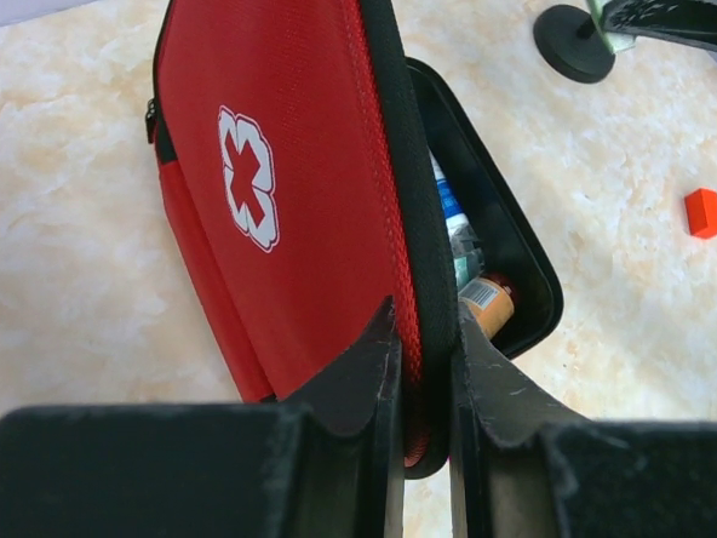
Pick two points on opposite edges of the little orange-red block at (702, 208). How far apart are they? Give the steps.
Actual size ≈ 5.6 cm
Edges: (699, 189), (709, 238)
Apparent size = √((709 - 699)² + (238 - 189)²) = 50 px
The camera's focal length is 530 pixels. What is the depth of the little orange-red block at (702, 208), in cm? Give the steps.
Depth = focal length × actual size / apparent size = 530 × 5.6 / 50 = 59.4 cm
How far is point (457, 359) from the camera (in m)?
0.101
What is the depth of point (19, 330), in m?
0.335
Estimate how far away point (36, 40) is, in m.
0.411
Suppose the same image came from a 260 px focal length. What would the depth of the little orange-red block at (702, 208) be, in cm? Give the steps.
Depth = focal length × actual size / apparent size = 260 × 5.6 / 50 = 29.1 cm
